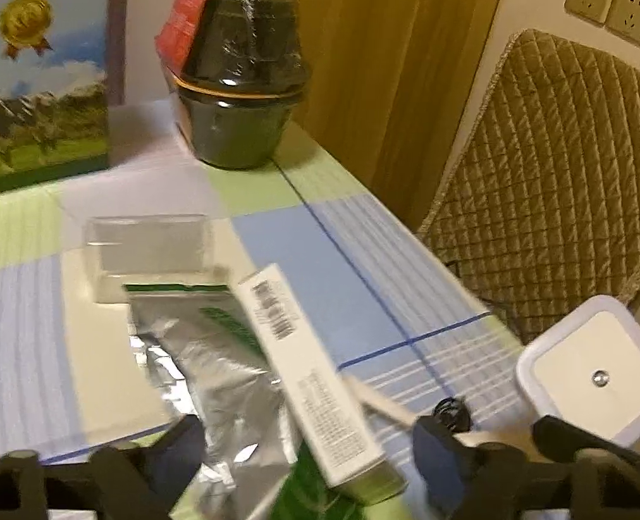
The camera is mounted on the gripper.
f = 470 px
Need depth of the black wrapped pot at (245, 78) from the camera. Measure in centimetres.
about 38.8 cm
Between the quilted chair at (574, 173) and the silver foil pouch at (220, 376), which is further from where the shot was taken?
the quilted chair
Check if the surface at (408, 168) is closer to camera than the surface at (209, 479). Write 1 for yes and 0 for no.
0
Which is nearer to us in this shot, the surface at (499, 218) or the surface at (107, 372)?
the surface at (107, 372)
Work out how far the surface at (547, 181) is from the camera's viewpoint. Measure in centimetres.
about 70.0 cm
Measure the straight-line distance from the silver foil pouch at (220, 376) to the quilted chair at (574, 173). Measure in centimetres.
about 65.2 cm
